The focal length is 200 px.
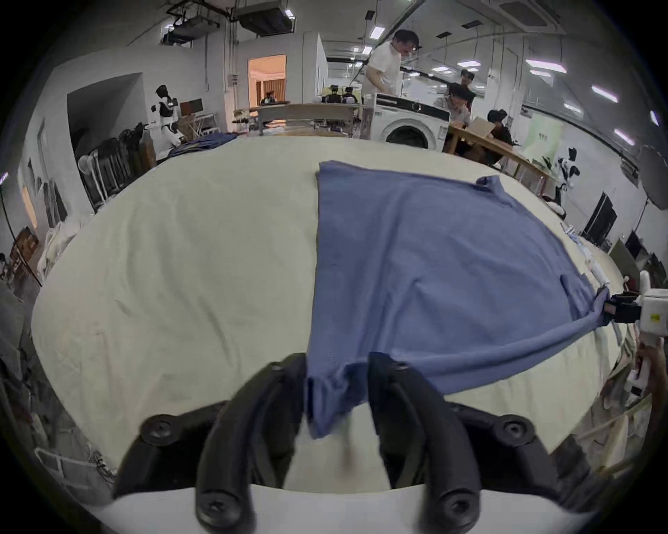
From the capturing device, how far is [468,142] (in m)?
1.594

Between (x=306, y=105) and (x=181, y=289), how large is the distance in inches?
57.51

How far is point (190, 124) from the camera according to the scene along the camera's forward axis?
8.673 feet

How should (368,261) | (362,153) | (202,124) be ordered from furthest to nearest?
(202,124), (362,153), (368,261)

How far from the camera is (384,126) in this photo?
1.130 meters

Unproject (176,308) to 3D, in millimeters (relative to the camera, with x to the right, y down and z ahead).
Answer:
(-158, 41, 154)

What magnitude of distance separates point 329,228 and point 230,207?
17.2cm

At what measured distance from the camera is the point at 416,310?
175mm

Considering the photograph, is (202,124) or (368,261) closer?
(368,261)

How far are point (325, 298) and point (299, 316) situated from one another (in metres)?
0.030

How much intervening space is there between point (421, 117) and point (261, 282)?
1540mm

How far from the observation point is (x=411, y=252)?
0.760 ft

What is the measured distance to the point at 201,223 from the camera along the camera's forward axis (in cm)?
25.0

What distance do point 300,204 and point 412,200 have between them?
0.195 metres

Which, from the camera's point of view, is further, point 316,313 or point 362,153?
point 362,153

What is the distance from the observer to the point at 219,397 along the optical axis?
112 mm

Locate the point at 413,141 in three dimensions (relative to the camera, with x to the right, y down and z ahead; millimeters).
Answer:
(594, -949, 1217)

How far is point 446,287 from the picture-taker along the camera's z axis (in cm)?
19.6

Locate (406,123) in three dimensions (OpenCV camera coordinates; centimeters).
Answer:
(51.3, -102.0, 110.1)

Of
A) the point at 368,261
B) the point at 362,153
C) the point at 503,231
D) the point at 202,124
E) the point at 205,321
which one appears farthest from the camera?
the point at 202,124

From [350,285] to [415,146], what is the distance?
1.541 metres

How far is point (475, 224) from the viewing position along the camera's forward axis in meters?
0.300

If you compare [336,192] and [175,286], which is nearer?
[175,286]
